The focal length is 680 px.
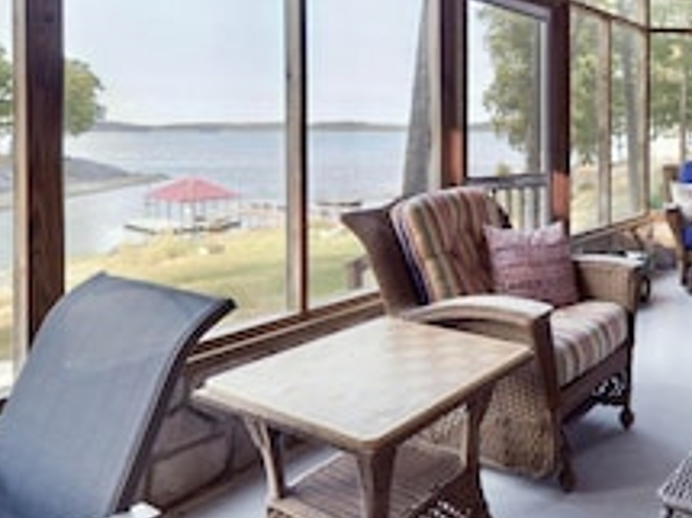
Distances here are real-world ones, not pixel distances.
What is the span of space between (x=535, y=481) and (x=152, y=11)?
2.01m

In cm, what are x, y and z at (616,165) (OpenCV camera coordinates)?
(210, -69, 495)

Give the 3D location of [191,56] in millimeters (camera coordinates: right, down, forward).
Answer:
(-483, -723, 2607)

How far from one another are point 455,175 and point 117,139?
1605 mm

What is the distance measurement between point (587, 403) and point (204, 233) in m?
1.52

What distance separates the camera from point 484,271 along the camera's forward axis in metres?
2.77

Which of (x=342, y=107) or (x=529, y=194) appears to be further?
(x=529, y=194)

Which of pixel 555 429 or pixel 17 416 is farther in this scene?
pixel 555 429

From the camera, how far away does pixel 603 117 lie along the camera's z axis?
4.77 metres

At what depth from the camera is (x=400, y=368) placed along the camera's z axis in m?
1.94

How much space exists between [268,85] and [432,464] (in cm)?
156

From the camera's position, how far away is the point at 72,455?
1455 mm

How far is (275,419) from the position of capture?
5.81 feet

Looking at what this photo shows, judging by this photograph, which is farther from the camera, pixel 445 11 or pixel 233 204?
pixel 445 11

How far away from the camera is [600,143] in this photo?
4.78m

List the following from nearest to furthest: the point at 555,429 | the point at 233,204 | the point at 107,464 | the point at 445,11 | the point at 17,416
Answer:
the point at 107,464 < the point at 17,416 < the point at 555,429 < the point at 233,204 < the point at 445,11

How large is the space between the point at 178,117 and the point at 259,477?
4.12 feet

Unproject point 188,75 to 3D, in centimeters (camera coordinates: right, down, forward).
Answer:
(-49, -66, 262)

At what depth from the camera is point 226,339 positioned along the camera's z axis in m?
2.70

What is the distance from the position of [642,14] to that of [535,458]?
160 inches

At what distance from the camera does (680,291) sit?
4.40 meters

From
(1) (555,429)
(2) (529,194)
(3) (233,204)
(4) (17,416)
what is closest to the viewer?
(4) (17,416)

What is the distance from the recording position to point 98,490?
1.37 metres
